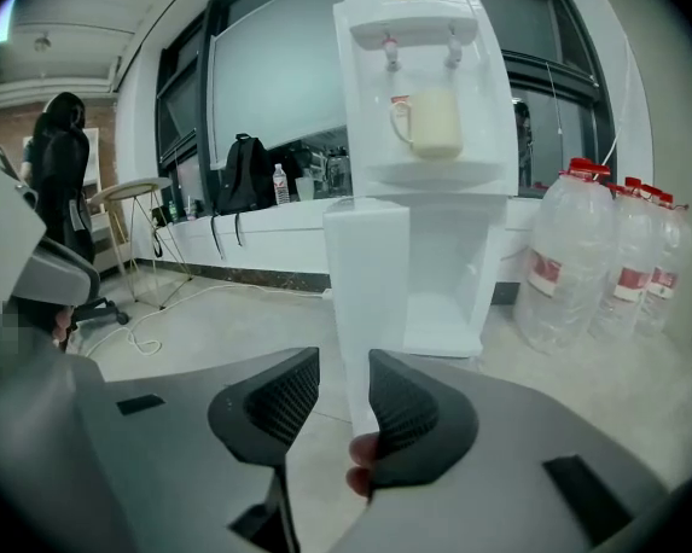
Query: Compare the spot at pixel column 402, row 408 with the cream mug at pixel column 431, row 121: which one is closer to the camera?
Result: spot at pixel column 402, row 408
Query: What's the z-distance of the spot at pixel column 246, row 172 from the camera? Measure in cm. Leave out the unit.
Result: 79.3
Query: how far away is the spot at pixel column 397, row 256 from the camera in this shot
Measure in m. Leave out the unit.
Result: 0.096
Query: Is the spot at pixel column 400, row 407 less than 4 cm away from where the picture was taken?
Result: No.
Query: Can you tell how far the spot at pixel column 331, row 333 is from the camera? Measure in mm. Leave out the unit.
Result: 559
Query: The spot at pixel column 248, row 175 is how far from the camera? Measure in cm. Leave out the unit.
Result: 79.4
